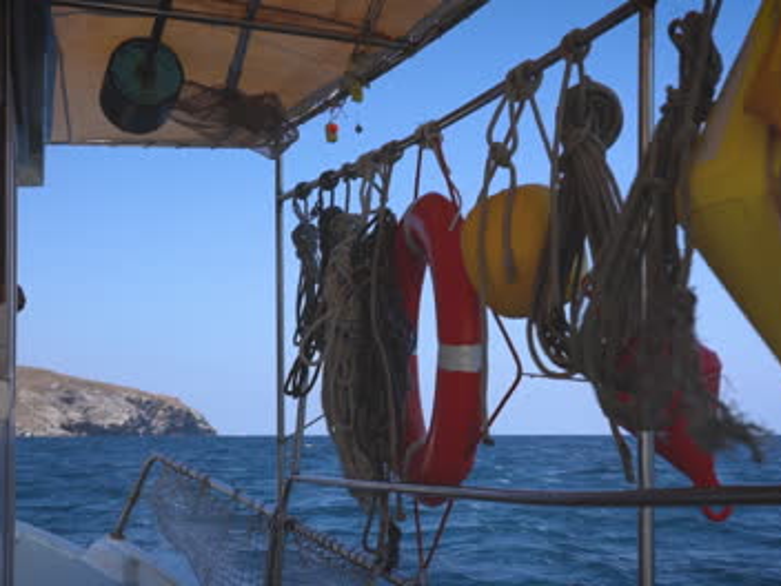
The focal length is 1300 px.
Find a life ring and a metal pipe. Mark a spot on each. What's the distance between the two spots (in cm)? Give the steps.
Life ring: at (455, 347), depth ≈ 298.7 cm
Metal pipe: at (278, 316), depth ≈ 427.4 cm
Gap across the image ≈ 53.9 cm
Depth gap = 427.4 - 298.7 = 128.7 cm
Distance = sqrt(gap across the image^2 + depth gap^2) = sqrt(53.9^2 + 128.7^2) = 139.5 cm
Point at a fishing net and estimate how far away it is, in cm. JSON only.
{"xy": [236, 118], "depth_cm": 405.1}
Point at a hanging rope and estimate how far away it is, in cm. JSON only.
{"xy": [364, 345], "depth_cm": 342.0}
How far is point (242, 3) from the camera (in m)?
3.711
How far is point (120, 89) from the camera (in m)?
3.785
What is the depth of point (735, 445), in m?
2.028
